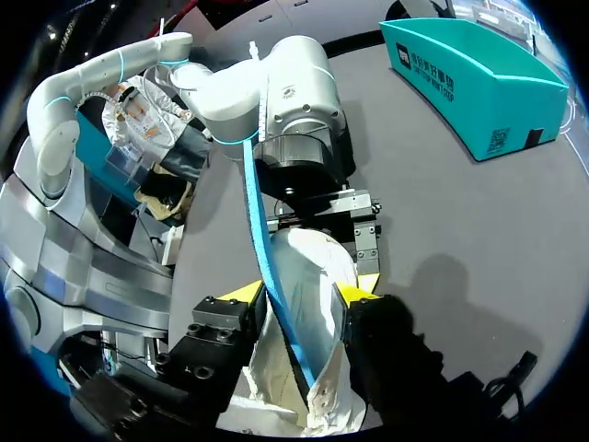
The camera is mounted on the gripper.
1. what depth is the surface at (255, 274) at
About 27.8 cm.
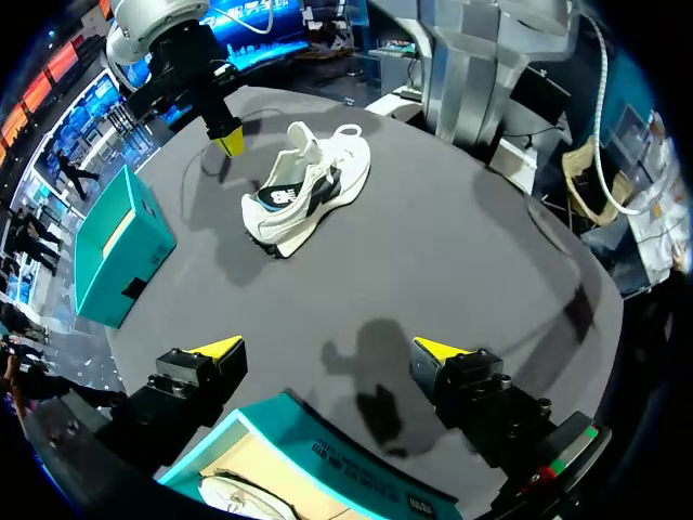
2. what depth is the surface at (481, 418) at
About 4.7 cm.
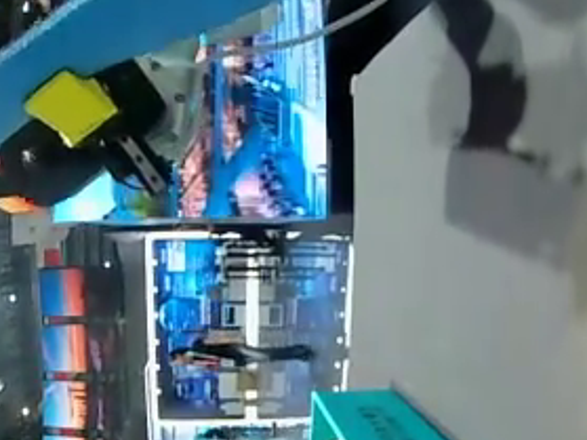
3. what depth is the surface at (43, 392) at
About 579.9 cm.
